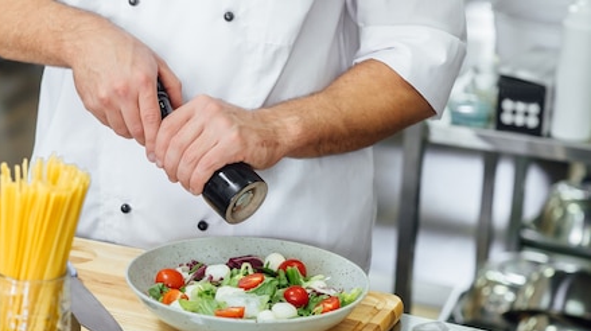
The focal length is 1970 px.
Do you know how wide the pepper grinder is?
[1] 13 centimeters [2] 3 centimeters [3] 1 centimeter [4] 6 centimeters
[4]
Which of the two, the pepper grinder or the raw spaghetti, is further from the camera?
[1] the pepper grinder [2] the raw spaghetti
[1]
